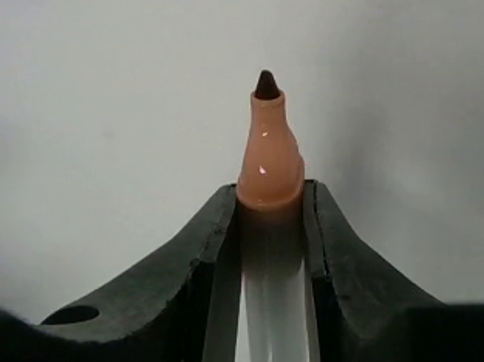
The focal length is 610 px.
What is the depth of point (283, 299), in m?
0.14
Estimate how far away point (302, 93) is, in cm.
19.7
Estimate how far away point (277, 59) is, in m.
0.20
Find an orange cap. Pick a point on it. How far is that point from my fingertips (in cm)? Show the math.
Where the fingertips would meet: at (273, 199), depth ≈ 14.9 cm
Orange cap: at (272, 170), depth ≈ 12.8 cm
Ahead = object depth - fingertip depth = 12.8 - 14.9 = -2.1 cm
Right of the fingertips ≈ 0.1 cm
Down from the fingertips ≈ -0.9 cm
Total distance = √(ahead² + right² + down²) = √((-2.1)² + 0.1² + (-0.9)²) = 2.3 cm
